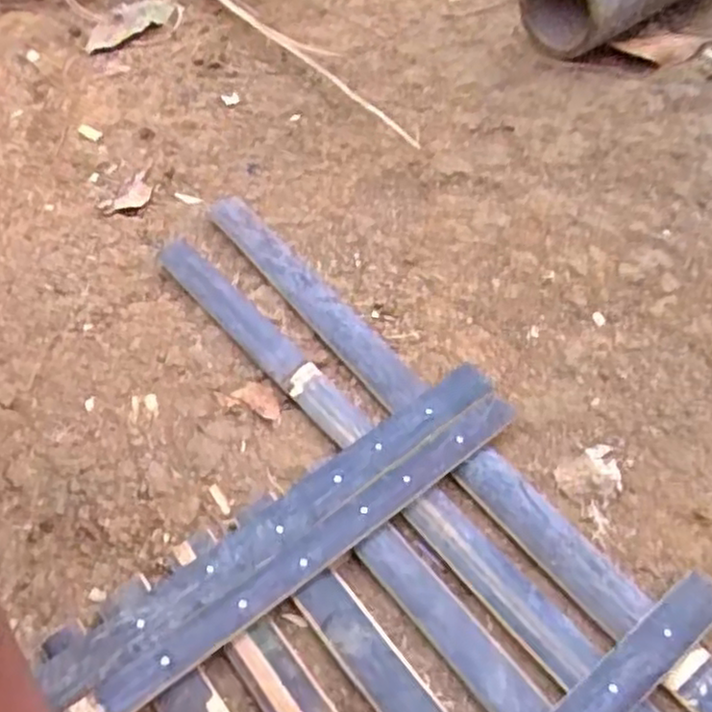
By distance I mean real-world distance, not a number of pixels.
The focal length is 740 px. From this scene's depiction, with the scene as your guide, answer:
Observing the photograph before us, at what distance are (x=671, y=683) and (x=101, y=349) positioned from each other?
423 mm

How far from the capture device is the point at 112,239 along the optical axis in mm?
616

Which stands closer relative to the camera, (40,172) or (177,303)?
(177,303)

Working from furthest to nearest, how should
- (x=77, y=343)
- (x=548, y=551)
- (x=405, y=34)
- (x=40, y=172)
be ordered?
(x=405, y=34), (x=40, y=172), (x=77, y=343), (x=548, y=551)

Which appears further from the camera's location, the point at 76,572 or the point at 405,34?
the point at 405,34

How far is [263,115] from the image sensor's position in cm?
69.8

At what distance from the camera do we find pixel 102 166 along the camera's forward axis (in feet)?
2.231

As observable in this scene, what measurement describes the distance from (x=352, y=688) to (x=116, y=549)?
6.50 inches

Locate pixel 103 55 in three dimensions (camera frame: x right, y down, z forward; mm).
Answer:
(-274, -326, 783)

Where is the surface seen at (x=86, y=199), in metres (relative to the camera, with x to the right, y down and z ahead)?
(-0.244, -0.142, 0.657)

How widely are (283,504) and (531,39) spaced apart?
556mm

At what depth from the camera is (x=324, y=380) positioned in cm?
50.9

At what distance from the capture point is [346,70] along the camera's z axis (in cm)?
72.8

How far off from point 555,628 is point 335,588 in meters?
0.123

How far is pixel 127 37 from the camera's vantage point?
79.9 cm

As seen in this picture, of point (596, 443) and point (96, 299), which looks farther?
point (96, 299)

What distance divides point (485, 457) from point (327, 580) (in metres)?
0.126

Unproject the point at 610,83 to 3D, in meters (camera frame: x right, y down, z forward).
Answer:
(0.242, -0.260, 0.698)

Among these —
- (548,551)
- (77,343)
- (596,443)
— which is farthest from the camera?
(77,343)

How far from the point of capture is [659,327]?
540 millimetres

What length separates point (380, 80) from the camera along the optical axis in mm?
727

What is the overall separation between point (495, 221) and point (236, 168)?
0.776 ft

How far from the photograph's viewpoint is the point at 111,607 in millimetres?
423
